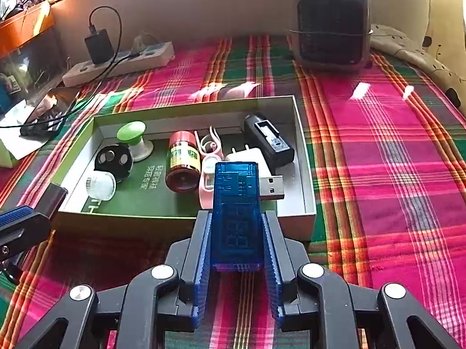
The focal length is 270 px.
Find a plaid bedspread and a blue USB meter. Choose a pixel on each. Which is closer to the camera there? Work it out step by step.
Plaid bedspread: pixel (389, 164), depth ≈ 23.4 cm
Blue USB meter: pixel (236, 208), depth ≈ 12.3 cm
Depths: 12.3 < 23.4
Answer: blue USB meter
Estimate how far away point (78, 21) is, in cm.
57.2
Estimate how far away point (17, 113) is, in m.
0.365
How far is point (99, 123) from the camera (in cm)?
31.4
